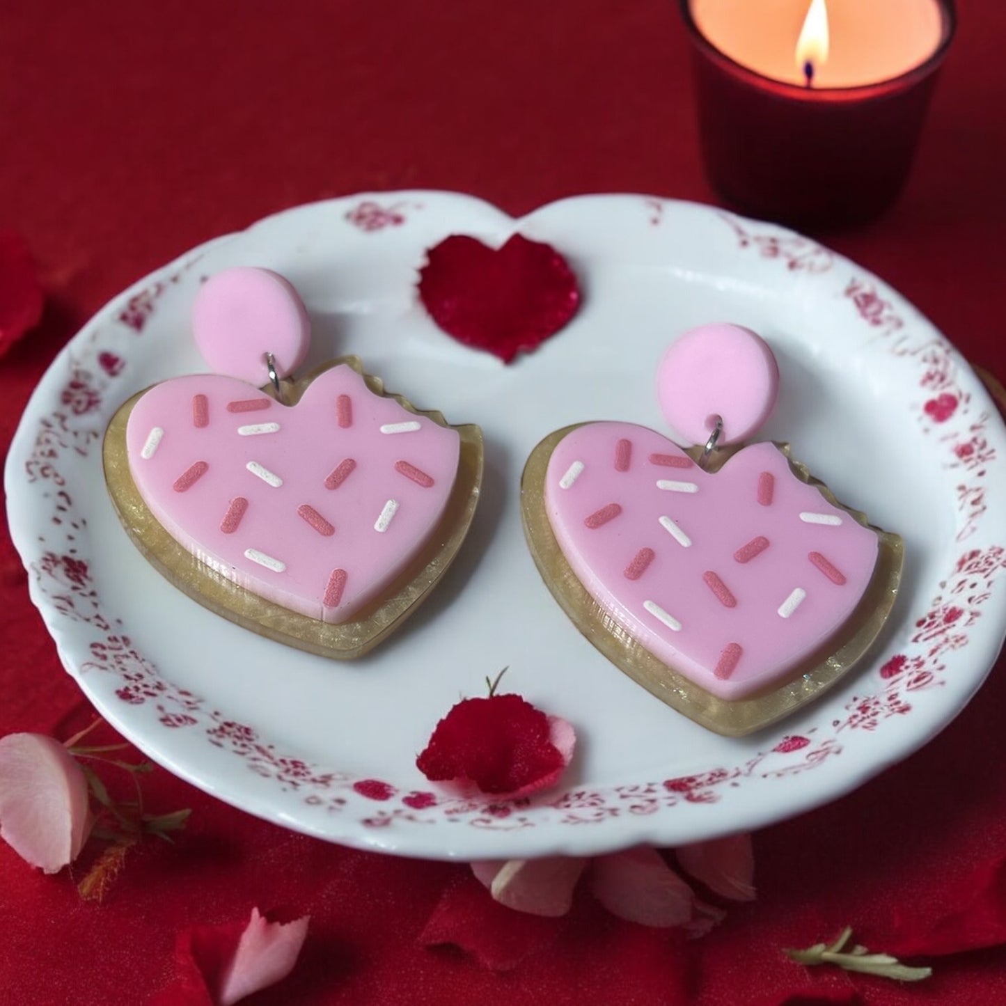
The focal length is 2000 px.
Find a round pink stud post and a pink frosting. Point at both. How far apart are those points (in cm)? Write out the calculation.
Round pink stud post: at (718, 383), depth ≈ 24.5 cm
Pink frosting: at (316, 498), depth ≈ 23.5 cm
Gap in the image plane ≈ 5.0 cm
Depth gap = 24.5 - 23.5 = 1.0 cm
Straight-line distance = √(gap in the image plane² + depth gap²) = √(5.0² + 1.0²) = 5.1 cm
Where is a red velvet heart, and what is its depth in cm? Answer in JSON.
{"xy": [499, 293], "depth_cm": 25.9}
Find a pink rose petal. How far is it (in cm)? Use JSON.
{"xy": [532, 883], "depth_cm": 21.3}
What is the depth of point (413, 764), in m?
0.225
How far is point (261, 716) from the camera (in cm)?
22.8
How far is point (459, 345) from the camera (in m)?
0.260
